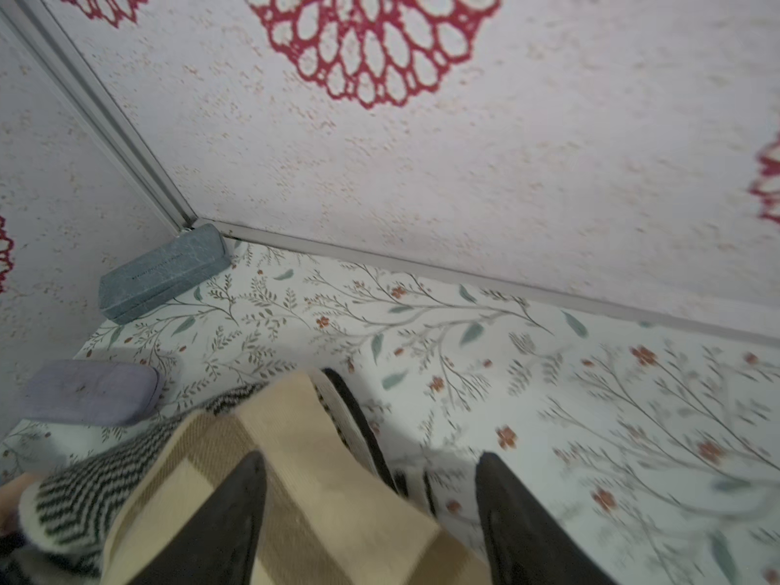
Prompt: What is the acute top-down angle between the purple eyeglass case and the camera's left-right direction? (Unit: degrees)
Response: About 3°.

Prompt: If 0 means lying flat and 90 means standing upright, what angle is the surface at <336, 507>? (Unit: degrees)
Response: About 16°.

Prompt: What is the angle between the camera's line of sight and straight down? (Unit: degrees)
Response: About 36°.

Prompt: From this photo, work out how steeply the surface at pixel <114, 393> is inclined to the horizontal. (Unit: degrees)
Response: About 11°.

